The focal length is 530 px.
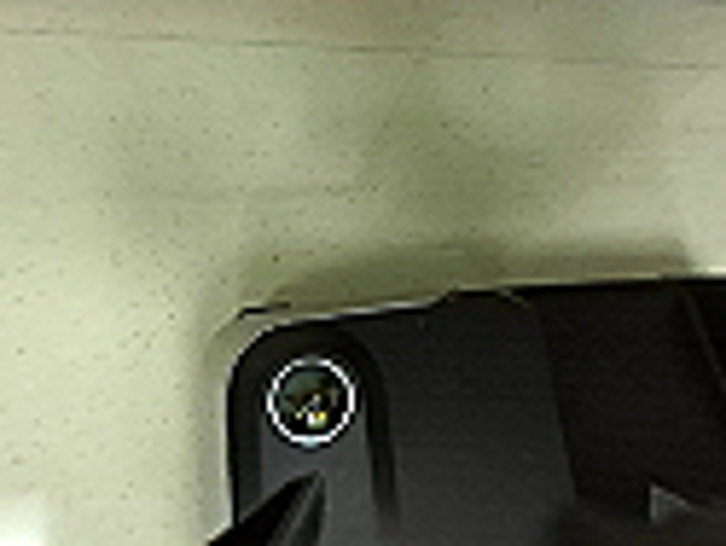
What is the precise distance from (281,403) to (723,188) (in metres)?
0.804

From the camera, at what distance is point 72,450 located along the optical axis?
578 millimetres

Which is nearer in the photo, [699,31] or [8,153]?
[8,153]

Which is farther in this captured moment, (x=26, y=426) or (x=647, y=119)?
(x=647, y=119)

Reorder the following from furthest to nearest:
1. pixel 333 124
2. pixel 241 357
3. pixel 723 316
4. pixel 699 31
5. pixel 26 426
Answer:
pixel 699 31
pixel 333 124
pixel 26 426
pixel 723 316
pixel 241 357

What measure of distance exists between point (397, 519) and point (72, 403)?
0.418m

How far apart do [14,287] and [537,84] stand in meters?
0.716

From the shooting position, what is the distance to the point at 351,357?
0.349m

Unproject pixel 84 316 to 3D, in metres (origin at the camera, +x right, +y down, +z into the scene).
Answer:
(-0.304, 0.048, 0.601)

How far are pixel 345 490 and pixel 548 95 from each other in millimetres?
653

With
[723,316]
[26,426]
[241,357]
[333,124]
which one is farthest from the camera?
[333,124]

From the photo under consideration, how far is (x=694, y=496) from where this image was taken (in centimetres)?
39.4

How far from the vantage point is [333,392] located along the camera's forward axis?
333 millimetres

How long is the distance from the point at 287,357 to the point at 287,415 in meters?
0.035

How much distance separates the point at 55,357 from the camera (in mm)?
591

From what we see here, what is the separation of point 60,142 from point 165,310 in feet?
0.748

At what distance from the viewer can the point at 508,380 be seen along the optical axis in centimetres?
36.7

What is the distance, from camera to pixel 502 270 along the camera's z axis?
0.696 metres

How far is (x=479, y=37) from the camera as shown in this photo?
755 mm

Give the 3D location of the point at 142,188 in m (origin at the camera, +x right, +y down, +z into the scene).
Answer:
(-0.256, -0.098, 0.635)

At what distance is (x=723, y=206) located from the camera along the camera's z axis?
31.03 inches

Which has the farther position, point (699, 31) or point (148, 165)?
point (699, 31)

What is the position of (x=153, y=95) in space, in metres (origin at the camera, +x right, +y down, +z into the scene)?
(-0.251, -0.214, 0.656)
